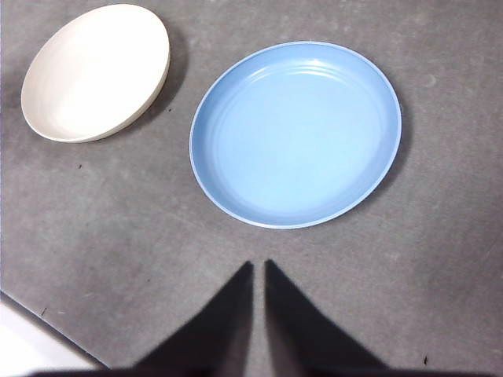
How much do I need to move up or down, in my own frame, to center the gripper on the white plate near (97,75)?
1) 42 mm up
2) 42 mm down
1) 42 mm up

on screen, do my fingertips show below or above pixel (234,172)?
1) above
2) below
2) below

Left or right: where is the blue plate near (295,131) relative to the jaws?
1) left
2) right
2) right

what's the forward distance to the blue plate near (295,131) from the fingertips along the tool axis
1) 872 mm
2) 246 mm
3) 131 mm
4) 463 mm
2) 246 mm

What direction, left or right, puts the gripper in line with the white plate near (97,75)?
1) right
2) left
2) left

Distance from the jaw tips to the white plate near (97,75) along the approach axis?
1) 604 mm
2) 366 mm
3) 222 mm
2) 366 mm

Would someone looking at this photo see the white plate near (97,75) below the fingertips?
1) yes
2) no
2) no

